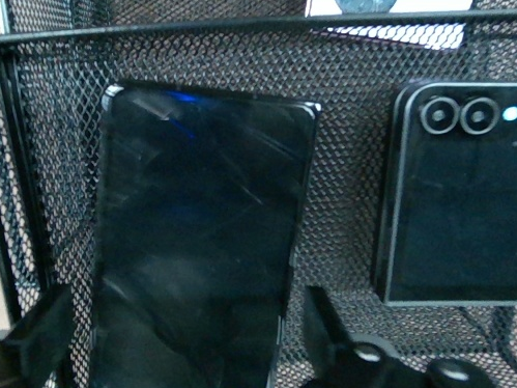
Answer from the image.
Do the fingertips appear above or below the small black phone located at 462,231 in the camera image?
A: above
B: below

B: below

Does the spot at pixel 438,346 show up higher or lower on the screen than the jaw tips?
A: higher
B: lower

B: lower

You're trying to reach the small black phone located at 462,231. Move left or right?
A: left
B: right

B: right

